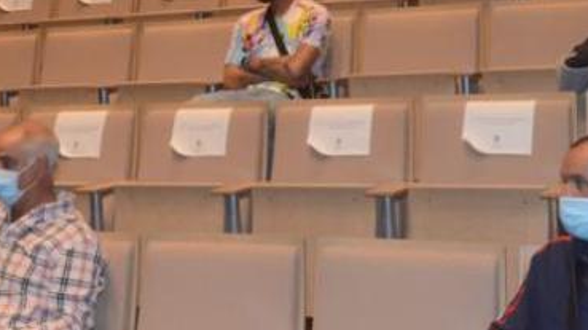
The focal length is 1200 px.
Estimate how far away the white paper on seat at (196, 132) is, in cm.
366.0
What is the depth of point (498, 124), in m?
3.285
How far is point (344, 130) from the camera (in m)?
3.467
